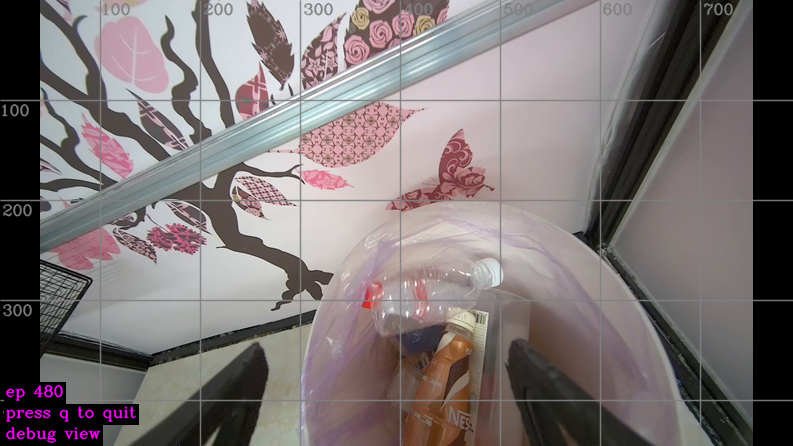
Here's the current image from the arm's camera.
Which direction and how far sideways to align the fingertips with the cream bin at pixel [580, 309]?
17.4 cm to the right
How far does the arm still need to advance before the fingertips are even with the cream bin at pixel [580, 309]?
approx. 9.7 cm
